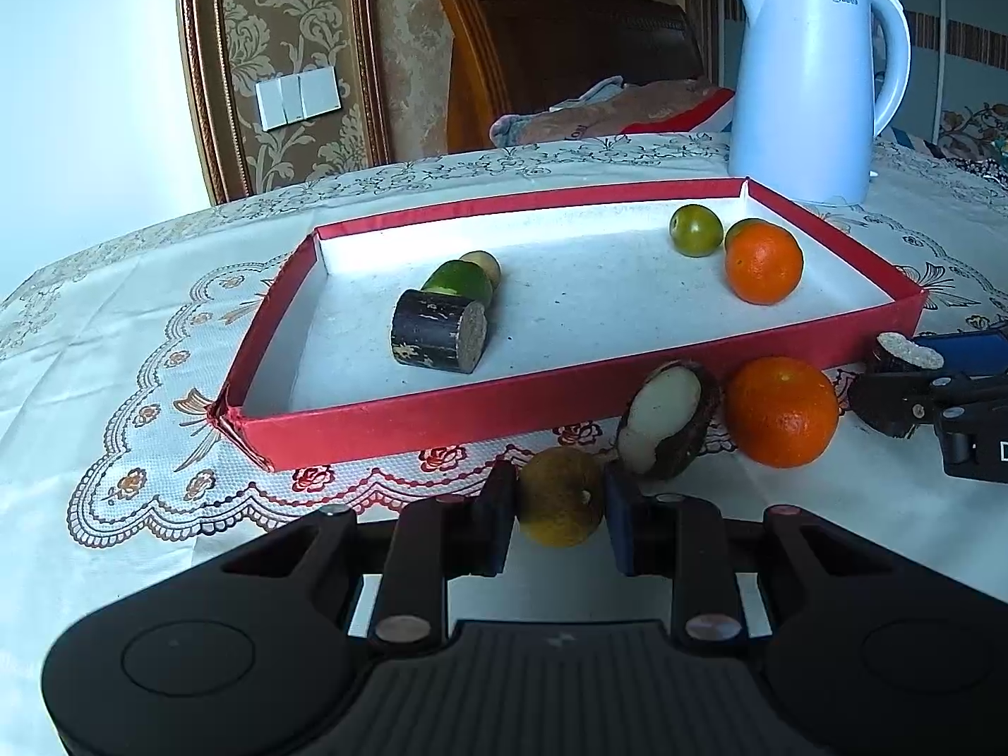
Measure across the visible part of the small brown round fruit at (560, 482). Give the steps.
Physical size ≈ 2.8 cm
Endpoints: (560, 446), (562, 548)
Size in the image = √((562 - 560)² + (548 - 446)²) = 102 px
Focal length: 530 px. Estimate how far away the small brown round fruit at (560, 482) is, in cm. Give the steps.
Distance from the camera = focal length · physical size / size in the image = 530 · 2.8 / 102 = 14.5 cm
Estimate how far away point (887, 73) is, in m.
0.43
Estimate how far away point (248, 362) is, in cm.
20.1
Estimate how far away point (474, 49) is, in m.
1.07
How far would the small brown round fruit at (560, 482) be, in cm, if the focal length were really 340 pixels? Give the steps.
Distance from the camera = focal length · physical size / size in the image = 340 · 2.8 / 102 = 9.3 cm
